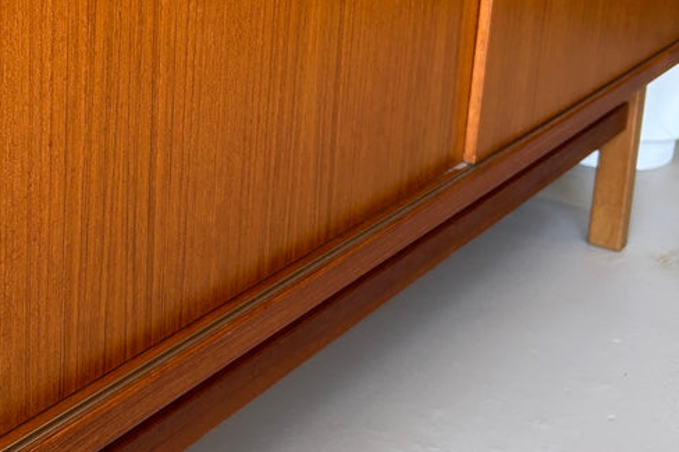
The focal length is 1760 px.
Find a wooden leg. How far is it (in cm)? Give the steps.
Location: (617, 182)
Edges: (603, 246), (642, 89)
Size in pixels = √((642 - 603)² + (246 - 89)²) = 162 px
Physical size ≈ 19.6 cm
Depth = focal length · physical size / size in pixels = 1760 · 19.6 / 162 = 212.9 cm
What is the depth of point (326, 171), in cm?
125.6
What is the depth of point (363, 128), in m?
1.299
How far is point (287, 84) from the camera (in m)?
1.177
